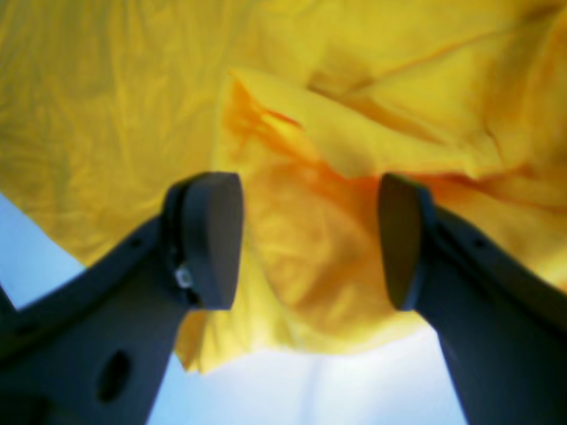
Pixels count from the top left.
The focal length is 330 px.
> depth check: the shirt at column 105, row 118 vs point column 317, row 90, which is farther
The shirt at column 105, row 118 lies farther out.
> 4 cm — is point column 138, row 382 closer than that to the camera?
No
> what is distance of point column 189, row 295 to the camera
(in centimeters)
Looks like 9.6 cm.
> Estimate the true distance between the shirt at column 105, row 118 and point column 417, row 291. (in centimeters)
Roughly 29.1 cm in a straight line.
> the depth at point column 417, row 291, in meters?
0.089 m from the camera.
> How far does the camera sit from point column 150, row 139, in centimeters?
Depth: 26.4 cm.
